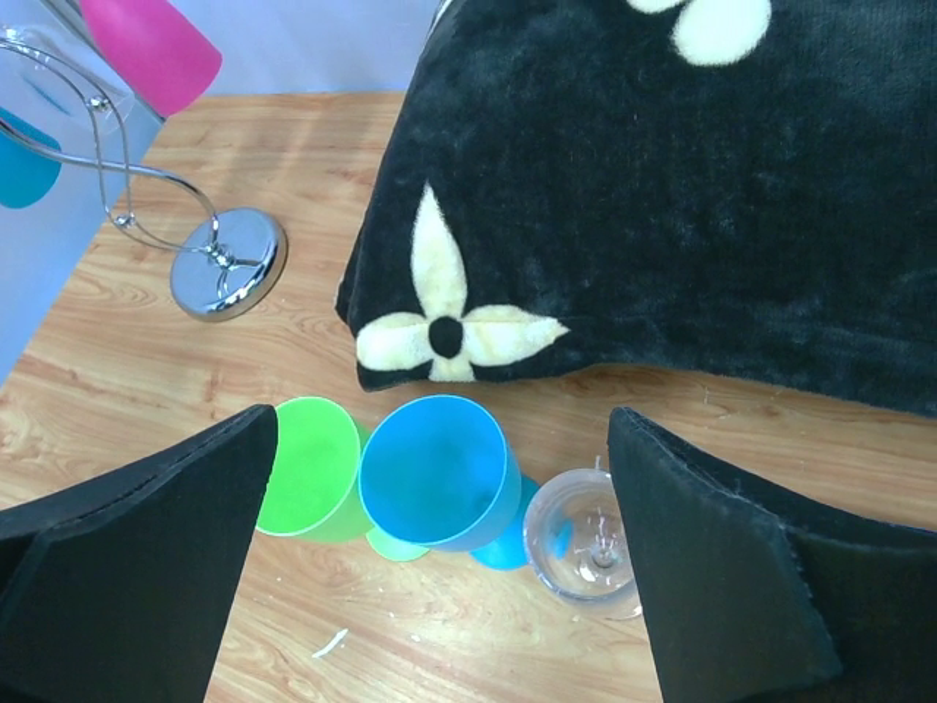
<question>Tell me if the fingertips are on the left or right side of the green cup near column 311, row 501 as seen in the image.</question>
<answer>right</answer>
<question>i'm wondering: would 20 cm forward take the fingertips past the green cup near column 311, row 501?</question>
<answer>yep</answer>
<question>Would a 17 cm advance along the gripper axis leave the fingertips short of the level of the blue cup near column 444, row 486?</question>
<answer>nope</answer>
